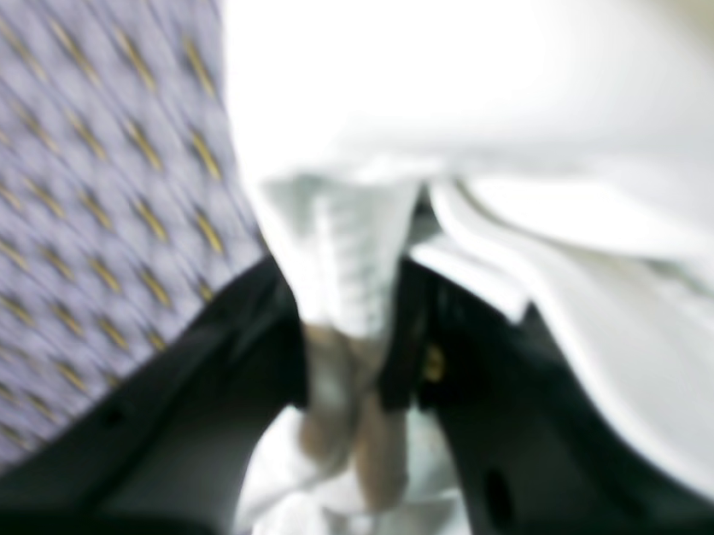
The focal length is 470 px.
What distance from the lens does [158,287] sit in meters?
0.17

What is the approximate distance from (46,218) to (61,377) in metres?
0.07

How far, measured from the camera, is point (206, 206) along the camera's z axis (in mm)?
156

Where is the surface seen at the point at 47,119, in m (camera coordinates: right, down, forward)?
(-0.114, -0.055, 0.170)

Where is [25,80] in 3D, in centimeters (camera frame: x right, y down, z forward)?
(-12.0, -6.8, 16.8)

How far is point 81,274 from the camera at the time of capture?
185mm

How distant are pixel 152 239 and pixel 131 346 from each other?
49 mm

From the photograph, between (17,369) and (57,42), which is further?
(17,369)

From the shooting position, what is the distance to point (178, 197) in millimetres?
159

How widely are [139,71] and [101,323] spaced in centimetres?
10.1

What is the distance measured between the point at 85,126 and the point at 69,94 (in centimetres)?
1.2

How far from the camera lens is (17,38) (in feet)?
0.53

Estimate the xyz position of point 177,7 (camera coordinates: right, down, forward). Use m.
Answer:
(-0.054, -0.079, 0.140)

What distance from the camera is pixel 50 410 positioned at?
0.714ft

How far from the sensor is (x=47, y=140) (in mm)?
173

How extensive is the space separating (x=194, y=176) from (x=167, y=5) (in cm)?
5.1

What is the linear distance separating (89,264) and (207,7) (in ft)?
0.35

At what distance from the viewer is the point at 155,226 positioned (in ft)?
0.55

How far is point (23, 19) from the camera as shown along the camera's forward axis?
0.16 m
